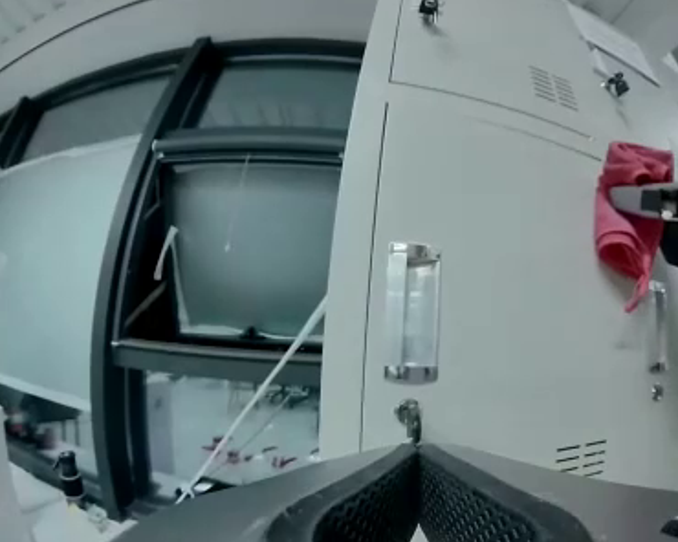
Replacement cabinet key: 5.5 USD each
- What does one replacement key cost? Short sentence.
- One replacement key costs 5.5 USD.
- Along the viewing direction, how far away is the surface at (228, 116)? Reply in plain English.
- The surface at (228, 116) sits 136.7 cm from the camera.
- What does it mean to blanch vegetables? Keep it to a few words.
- Boil briefly, then chill in ice water.
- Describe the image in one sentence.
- A wrist or gripper camera view of a pale metal cabinet with handles and keys, next to dark-framed windows, with a second gripper holding a red cloth against the cabinet at right.
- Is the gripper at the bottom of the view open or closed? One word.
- Closed
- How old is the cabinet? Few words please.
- Can't tell from the photo.
